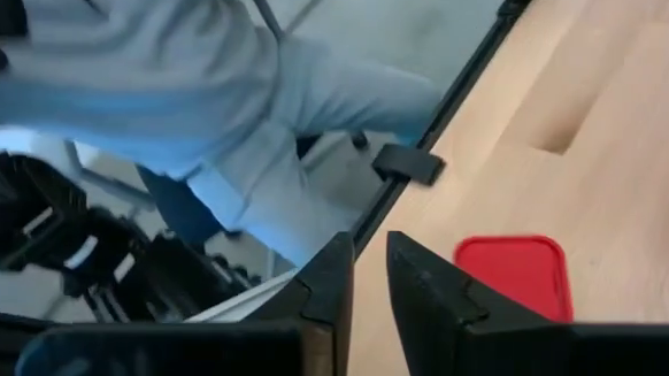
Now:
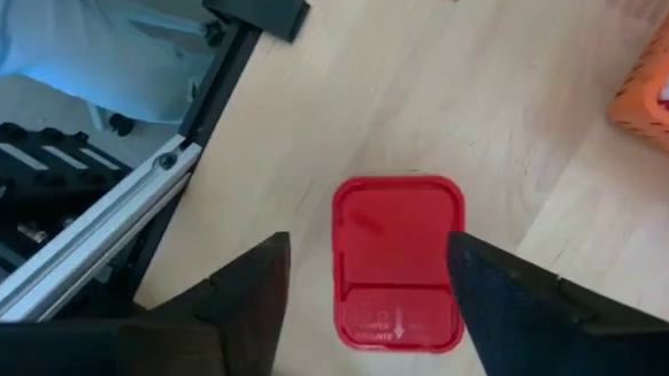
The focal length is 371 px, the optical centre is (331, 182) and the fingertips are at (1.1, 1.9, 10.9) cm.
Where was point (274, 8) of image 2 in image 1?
[419, 164]
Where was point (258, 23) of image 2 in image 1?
[407, 173]
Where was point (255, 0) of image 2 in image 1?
[407, 160]
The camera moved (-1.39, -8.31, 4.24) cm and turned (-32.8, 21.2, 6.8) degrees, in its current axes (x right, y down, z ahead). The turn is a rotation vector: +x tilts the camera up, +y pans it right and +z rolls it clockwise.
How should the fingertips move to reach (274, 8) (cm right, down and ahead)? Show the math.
Match in image 1: (419, 164)
Lens distortion: small
Corrected for the turn = (419, 164) rotated by (32.8, -21.2, -6.8) degrees = (262, -87)
Disparity in y = -87 − 8 = -95 px
Pixels from centre = -87 − 182 = -269 px
Depth = (focal length × move down − pixels from centre × move ahead) ÷ disparity = (371 × (-8.31) − (-269) × 4.24) ÷ (-95) = (-3083.01 − (-1140.56)) ÷ (-95) = -1942.45 ÷ (-95) = 20.4 cm
Right of the camera = (x − centre x) × depth ÷ focal length = (274 − 331) × 20.4 ÷ 371 = -3.1 cm
Down from the camera = (y − centre y) × depth ÷ focal length = (8 − 182) × 20.4 ÷ 371 = -9.6 cm
From the fingertips = (right, down, depth) − fingertips = (-3.1, -9.6, 20.4) − (1.1, 1.9, 10.9) = (-4.2, -11.5, 9.5) cm
Between the fingers? no
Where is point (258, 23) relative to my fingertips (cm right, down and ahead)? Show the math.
Match in image 1: (407, 173)
Lens distortion: small
Corrected for the turn = (407, 173) rotated by (32.8, -21.2, -6.8) degrees = (248, -74)
Disparity in y = -74 − 23 = -97 px
Pixels from centre = -74 − 182 = -256 px
Depth = (focal length × move down − pixels from centre × move ahead) ÷ disparity = (371 × (-8.31) − (-256) × 4.24) ÷ (-97) = (-3083.01 − (-1085.44)) ÷ (-97) = -1997.57 ÷ (-97) = 20.6 cm
Right of the camera = (x − centre x) × depth ÷ focal length = (258 − 331) × 20.6 ÷ 371 = -4.1 cm
Down from the camera = (y − centre y) × depth ÷ focal length = (23 − 182) × 20.6 ÷ 371 = -8.8 cm
From the fingertips = (right, down, depth) − fingertips = (-4.1, -8.8, 20.6) − (1.1, 1.9, 10.9) = (-5.2, -10.7, 9.7) cm
Between the fingers? no
